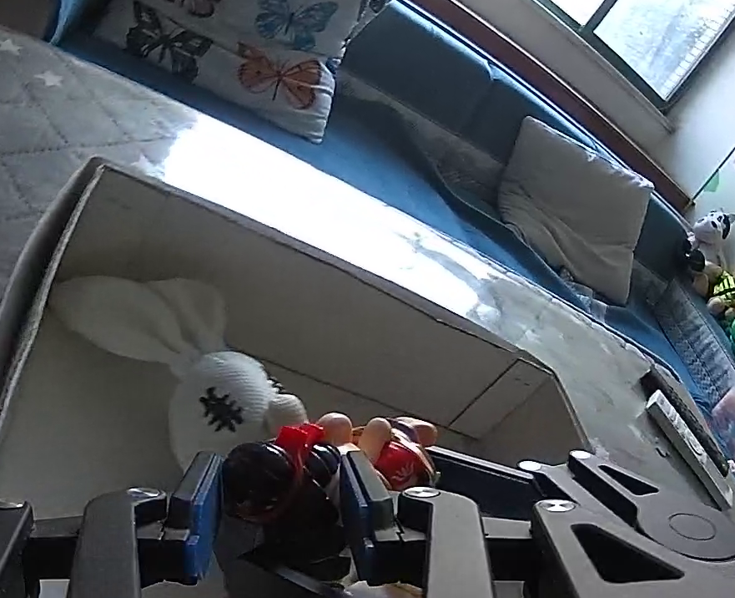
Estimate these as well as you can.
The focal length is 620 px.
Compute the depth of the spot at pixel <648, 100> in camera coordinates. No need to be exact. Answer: 2.8 m
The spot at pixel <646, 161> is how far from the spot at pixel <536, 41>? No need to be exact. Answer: 0.7 m
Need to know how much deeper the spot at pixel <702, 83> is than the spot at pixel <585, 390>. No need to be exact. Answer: 2.2 m
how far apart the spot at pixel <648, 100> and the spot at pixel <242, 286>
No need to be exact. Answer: 3.0 m
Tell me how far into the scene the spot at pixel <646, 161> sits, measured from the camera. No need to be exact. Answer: 2.6 m
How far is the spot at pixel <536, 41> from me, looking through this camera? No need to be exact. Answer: 2.5 m
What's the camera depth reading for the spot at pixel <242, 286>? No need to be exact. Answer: 0.3 m
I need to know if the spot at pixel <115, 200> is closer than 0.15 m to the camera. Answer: No
